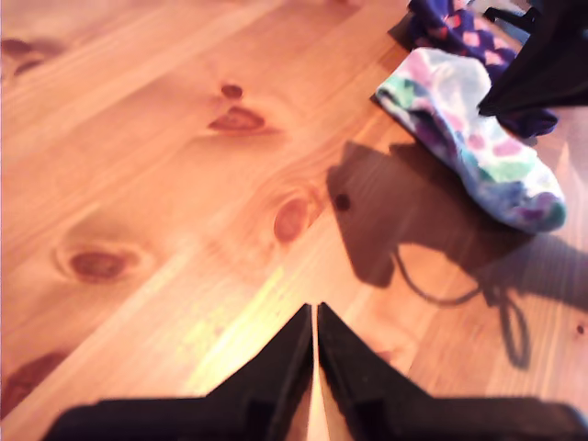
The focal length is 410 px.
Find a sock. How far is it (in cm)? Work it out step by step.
Position in the image: (434, 94)
Edges: (405, 59), (564, 220)
Size in the image = sqrt((564 - 405)**2 + (220 - 59)**2) = 226 px
True size ~ 18.1 cm
Depth = focal length * true size / size in the image = 410 * 18.1 / 226 = 32.8 cm
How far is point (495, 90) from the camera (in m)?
0.266
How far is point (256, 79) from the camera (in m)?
0.305
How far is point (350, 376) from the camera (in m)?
0.086
